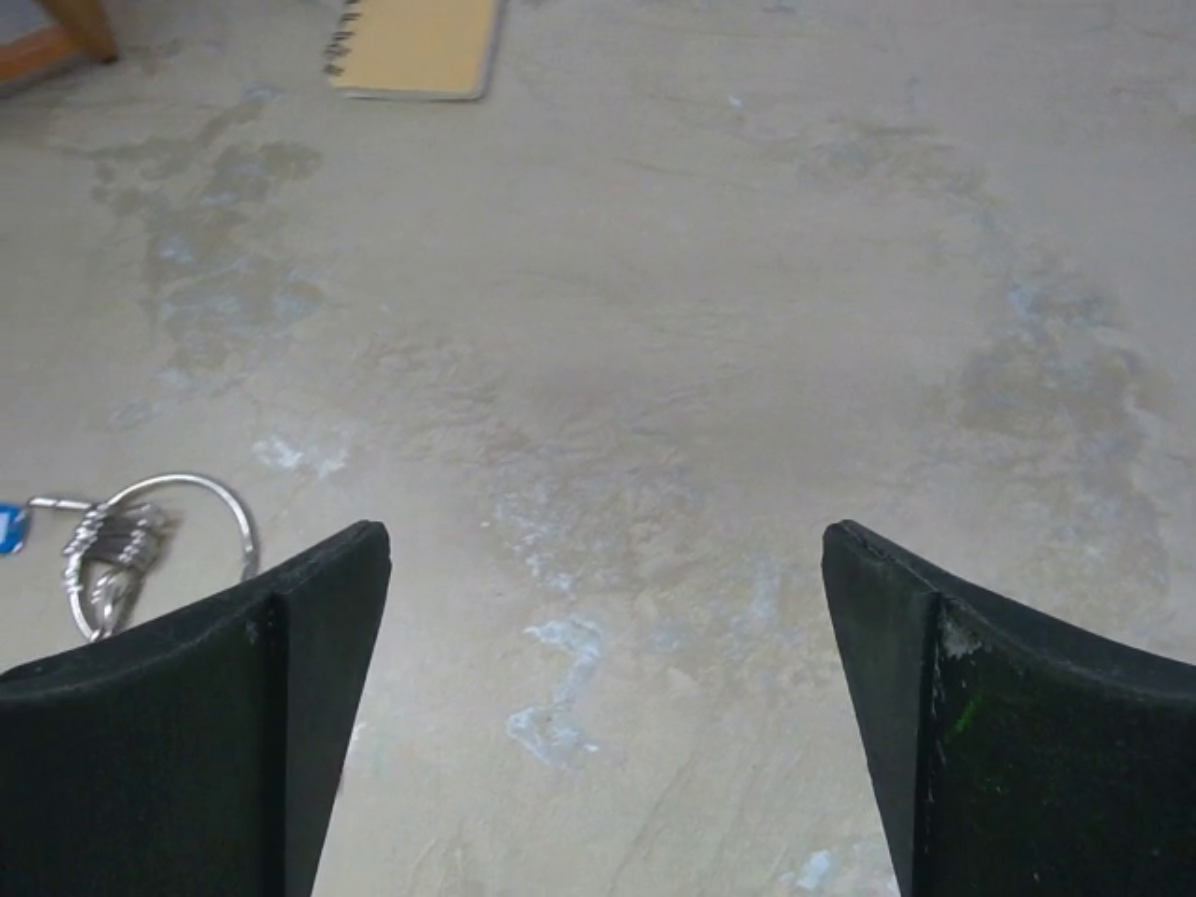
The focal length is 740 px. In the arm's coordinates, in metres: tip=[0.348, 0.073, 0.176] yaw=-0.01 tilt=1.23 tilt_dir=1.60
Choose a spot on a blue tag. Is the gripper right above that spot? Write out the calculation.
Blue tag: at (14, 518)
Going straight down, the gripper lands at: (643, 628)
Error right in the picture: about -0.287 m
Error up in the picture: about 0.049 m
Picture right, in the arm's axes = (cos(yaw), sin(yaw)) = (cos(-0.01), sin(-0.01)) = (1.000, -0.010)
Picture up, in the arm's axes = (-sin(yaw), cos(yaw)) = (0.010, 1.000)
Move = error right * picture right + error up * picture up = -0.287 * (1.000, -0.010) + 0.049 * (0.010, 1.000) = (-0.287, 0.052) m
Target = tip + move = (0.348, 0.073) + (-0.287, 0.052) = (0.061, 0.125) m
Distance to move = sqrt((-0.287)^2 + 0.052^2) = 0.292 m
Lined up (within 0.02 m)? 0.292 >= 0.02, so no
